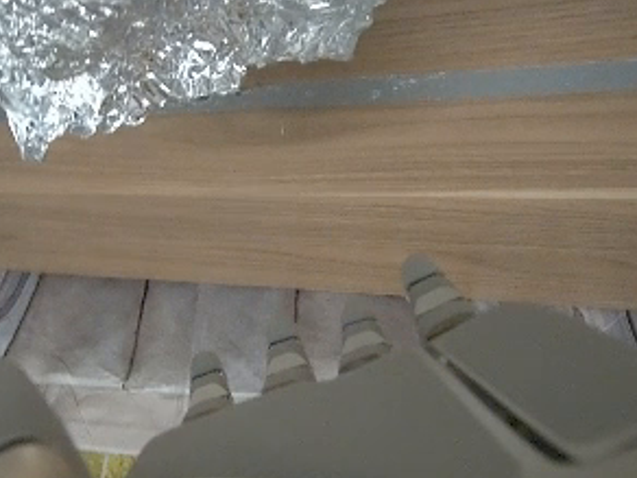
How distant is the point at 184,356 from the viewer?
508 millimetres

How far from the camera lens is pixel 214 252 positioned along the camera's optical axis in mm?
481

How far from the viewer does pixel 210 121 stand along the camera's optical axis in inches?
12.77

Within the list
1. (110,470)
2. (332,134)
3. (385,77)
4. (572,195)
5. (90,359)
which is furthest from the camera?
(90,359)

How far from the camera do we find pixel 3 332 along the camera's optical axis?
1.822ft

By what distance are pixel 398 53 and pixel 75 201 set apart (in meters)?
0.31

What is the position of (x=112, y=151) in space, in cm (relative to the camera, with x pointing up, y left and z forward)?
(6.3, 16.1, 35.7)

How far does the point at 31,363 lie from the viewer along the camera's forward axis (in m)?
0.53

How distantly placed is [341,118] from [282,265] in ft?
0.67

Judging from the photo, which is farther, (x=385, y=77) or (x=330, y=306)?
(x=330, y=306)

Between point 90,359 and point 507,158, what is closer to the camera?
point 507,158

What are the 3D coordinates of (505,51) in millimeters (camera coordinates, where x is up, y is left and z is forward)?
(87, -90, 277)

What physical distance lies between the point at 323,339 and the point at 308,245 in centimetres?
10.1

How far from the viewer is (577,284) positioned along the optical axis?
1.604ft

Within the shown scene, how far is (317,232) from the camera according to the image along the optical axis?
440mm

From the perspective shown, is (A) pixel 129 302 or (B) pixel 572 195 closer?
(B) pixel 572 195

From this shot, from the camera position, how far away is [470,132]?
0.33 meters

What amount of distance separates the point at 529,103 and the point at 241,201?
0.686ft

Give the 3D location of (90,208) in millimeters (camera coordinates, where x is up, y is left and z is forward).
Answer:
(27, 217, 430)

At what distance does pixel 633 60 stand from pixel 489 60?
65mm

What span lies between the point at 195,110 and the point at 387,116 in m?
0.12

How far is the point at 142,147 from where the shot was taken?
0.35 m

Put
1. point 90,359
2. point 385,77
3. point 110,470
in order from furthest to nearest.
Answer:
point 90,359 > point 110,470 > point 385,77
